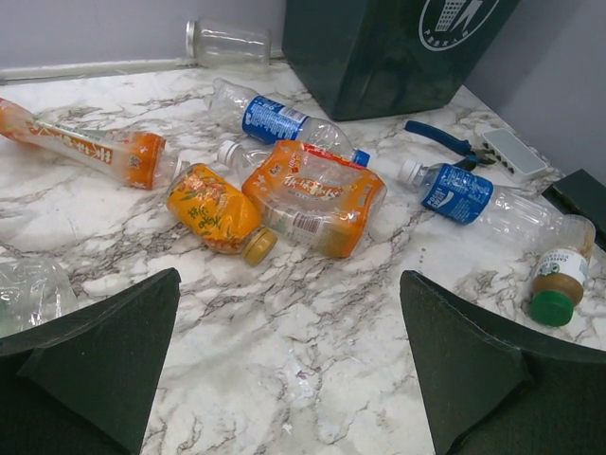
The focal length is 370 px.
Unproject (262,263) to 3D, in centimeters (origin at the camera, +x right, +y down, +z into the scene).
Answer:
(-4.7, 3.5, 40.4)

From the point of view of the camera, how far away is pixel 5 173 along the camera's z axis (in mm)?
401

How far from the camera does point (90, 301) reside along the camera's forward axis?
0.340 metres

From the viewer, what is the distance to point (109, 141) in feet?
1.284

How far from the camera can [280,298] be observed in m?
0.385

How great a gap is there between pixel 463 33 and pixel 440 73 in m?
0.067

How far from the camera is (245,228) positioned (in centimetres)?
37.4

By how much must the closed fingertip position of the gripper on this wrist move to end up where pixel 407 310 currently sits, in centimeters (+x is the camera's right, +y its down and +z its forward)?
(4.5, 1.1, -0.9)

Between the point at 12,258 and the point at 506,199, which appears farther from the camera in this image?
the point at 506,199

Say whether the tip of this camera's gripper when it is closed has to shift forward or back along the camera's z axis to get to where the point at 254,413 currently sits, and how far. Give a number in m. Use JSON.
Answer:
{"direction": "forward", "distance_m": 0.166}

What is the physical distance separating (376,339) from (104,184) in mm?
347

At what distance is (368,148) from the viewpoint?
22.19 inches

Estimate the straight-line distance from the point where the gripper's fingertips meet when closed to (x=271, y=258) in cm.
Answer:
26.4

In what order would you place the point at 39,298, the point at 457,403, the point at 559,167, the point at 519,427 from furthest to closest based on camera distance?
the point at 559,167, the point at 39,298, the point at 457,403, the point at 519,427

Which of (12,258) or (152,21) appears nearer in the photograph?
(12,258)

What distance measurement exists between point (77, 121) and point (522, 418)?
550 mm

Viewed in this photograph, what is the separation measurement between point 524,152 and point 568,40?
0.199 m

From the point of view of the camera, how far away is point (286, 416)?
0.320 m

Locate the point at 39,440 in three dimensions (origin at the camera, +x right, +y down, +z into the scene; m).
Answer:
(-0.053, 0.041, 0.073)

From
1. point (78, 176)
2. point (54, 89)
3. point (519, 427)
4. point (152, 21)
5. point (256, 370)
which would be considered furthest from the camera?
point (152, 21)

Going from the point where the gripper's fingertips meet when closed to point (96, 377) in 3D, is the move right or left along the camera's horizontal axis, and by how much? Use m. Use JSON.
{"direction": "left", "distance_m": 0.045}

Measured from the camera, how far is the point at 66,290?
11.46 inches

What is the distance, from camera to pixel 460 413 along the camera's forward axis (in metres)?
0.092

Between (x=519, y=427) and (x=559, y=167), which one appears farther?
(x=559, y=167)

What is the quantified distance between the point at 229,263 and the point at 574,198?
1.727 feet

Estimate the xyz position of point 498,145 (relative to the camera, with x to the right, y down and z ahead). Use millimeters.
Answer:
(319, -144, 611)

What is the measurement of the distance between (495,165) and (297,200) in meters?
0.378
